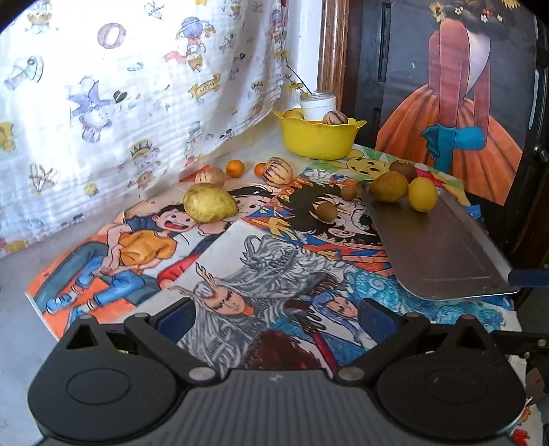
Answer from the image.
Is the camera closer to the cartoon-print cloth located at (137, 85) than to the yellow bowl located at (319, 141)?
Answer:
yes
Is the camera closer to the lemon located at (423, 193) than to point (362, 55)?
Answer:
yes
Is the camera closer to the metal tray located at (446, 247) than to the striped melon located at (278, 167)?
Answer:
yes
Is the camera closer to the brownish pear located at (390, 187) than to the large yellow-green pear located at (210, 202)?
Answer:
no
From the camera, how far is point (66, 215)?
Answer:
20.8 cm
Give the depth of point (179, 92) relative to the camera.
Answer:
28.0 cm
